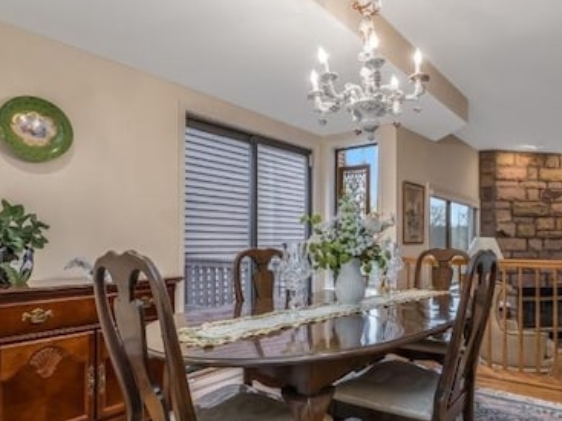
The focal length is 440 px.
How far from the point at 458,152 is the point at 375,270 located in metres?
3.95

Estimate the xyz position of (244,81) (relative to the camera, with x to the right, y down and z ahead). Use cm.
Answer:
(-24, -94, 343)

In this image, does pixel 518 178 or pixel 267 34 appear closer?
pixel 267 34

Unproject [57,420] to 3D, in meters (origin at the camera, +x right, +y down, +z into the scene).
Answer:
(-1.07, 1.04, 2.33)

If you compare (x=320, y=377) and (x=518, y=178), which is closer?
(x=320, y=377)

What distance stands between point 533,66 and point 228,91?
7.92 ft

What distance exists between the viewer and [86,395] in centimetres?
243

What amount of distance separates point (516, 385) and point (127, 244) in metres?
3.01

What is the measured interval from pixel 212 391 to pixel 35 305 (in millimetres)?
1347

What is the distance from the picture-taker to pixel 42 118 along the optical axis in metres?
2.86

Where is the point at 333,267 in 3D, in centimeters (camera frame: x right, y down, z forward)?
(26, 27, 208)

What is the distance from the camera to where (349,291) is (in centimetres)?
214

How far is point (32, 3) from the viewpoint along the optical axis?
2.54 meters

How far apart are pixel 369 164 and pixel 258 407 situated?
335 cm

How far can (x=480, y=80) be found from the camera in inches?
143

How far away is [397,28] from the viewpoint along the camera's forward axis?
285 cm

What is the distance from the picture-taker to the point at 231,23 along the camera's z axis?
256cm

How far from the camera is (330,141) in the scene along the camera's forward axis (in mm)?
4769

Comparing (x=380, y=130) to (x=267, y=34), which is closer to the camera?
(x=267, y=34)

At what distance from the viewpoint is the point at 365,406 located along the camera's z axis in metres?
1.72

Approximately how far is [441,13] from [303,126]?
2026mm

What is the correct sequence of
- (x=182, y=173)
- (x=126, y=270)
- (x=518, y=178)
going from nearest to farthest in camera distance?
(x=126, y=270), (x=182, y=173), (x=518, y=178)

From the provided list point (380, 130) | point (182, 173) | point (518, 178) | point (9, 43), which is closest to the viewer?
point (9, 43)
